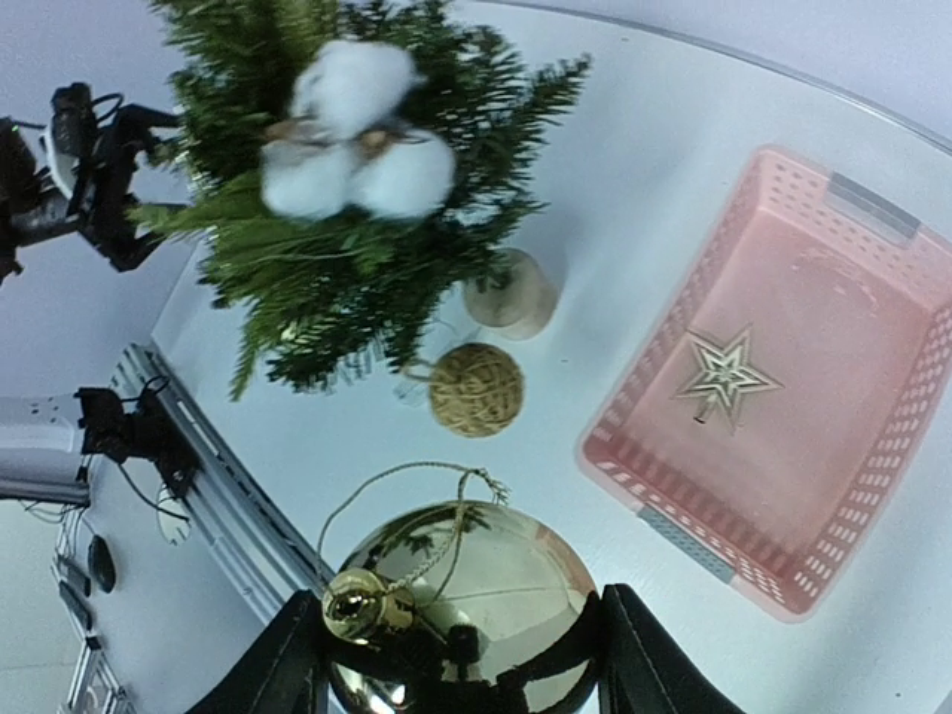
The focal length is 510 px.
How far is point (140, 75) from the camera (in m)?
0.53
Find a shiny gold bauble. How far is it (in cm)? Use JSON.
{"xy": [513, 583], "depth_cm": 7.9}
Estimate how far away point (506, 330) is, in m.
0.46
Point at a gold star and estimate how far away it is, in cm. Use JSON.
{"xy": [729, 378], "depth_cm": 38.4}
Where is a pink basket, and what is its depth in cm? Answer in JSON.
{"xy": [759, 435], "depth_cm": 36.4}
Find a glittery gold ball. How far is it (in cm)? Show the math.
Position in the image: (478, 386)
Opposite edges: (429, 390), (524, 390)
Size in the image = 524 - 429 = 95 px
Actual size: about 5.4 cm
Distance = focal length * actual size / size in the image = 510 * 5.4 / 95 = 29.0 cm
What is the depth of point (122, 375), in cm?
74.3
